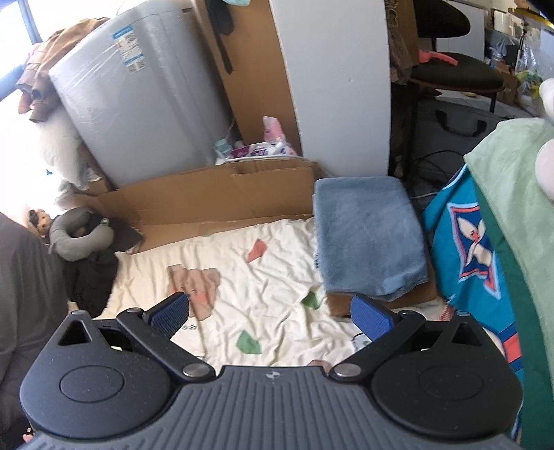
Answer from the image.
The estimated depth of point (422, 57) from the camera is 52.0 cm.
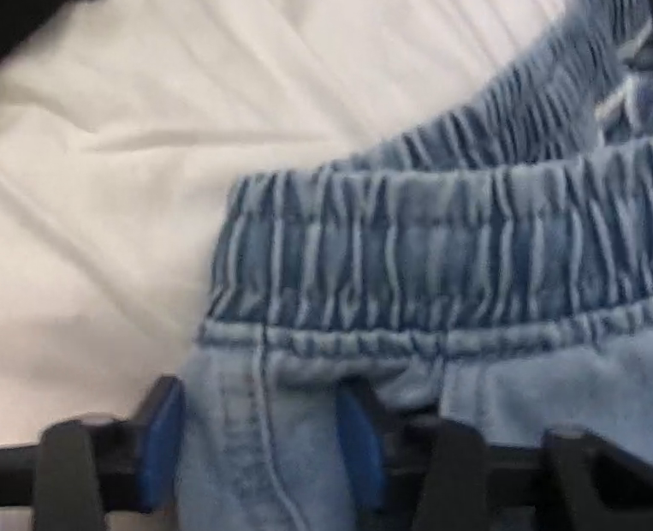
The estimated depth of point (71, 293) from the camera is 14.4 cm.
